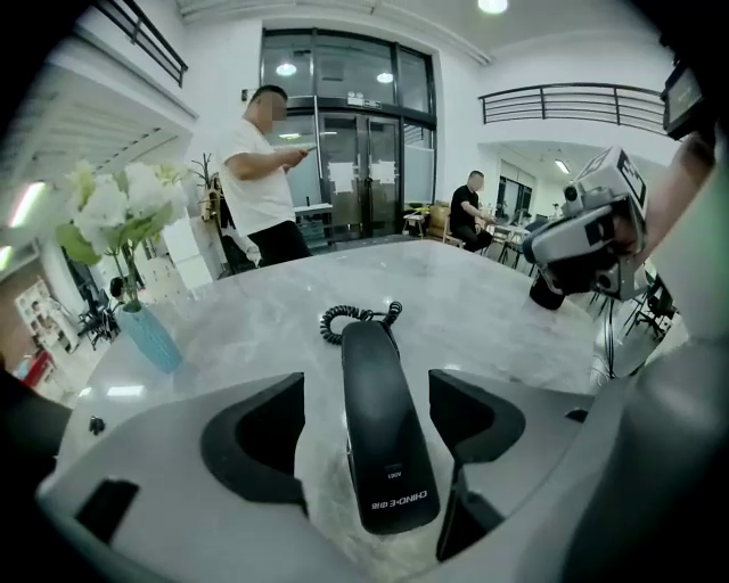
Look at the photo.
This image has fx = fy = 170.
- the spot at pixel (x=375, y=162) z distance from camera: 2604 millimetres
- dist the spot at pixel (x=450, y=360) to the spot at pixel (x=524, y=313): 205 millimetres
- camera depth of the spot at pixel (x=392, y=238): 3110 millimetres
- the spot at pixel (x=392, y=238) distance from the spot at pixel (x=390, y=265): 2844 millimetres
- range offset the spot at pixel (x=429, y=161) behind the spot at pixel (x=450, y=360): 2751 millimetres
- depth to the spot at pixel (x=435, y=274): 399 millimetres
